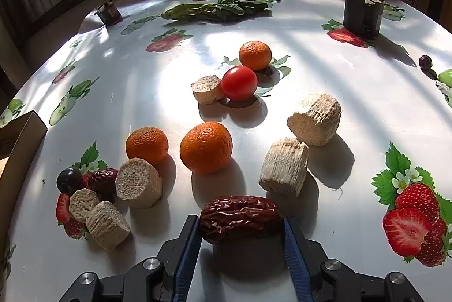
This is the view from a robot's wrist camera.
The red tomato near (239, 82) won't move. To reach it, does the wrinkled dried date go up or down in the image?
Up

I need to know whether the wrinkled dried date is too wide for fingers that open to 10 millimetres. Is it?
Yes

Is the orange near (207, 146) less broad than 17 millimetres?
No

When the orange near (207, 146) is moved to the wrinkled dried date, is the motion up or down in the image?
Down

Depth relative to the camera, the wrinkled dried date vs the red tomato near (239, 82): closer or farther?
Closer

